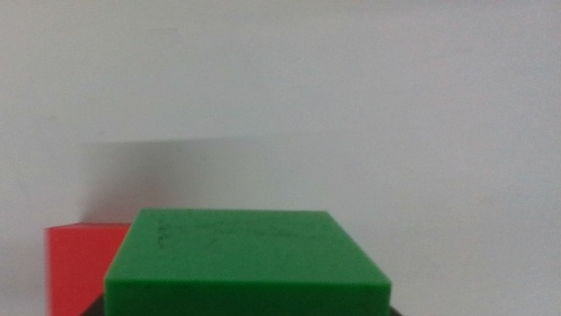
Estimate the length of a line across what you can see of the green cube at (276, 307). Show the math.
Actual span ≈ 5.3 cm
Edge pixels: (105, 307), (388, 307)
Span in the image = 388 - 105 = 283 px
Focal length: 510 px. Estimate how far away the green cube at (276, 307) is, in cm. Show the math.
Depth = focal length * actual span / span in the image = 510 * 5.3 / 283 = 9.6 cm
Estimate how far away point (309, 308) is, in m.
0.094
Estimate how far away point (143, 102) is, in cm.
29.8
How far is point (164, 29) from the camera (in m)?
0.296
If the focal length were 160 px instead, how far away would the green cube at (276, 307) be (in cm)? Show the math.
Depth = focal length * actual span / span in the image = 160 * 5.3 / 283 = 3.0 cm
